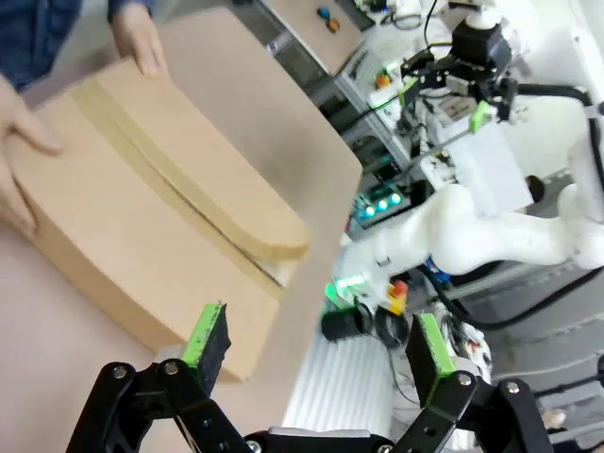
Input: Which one is closer up, the point at <282, 395> or the point at <91, 422>?
Output: The point at <91, 422>
Input: Need depth of the point at <105, 392> from the camera. (in millimetres)
Output: About 75 mm
Input: hey which is further back, the point at <41, 319> or the point at <427, 419>
Output: The point at <41, 319>
Input: What depth does the camera see the point at <32, 283> at, in millimetres?
Output: About 277 mm
Input: Camera-to-point at <93, 417> range, in millimetres?
Output: About 66 mm
Input: How far apart are the point at <93, 417> and the point at <41, 319> in real space, point to point, in millimetres?
Output: About 303 mm
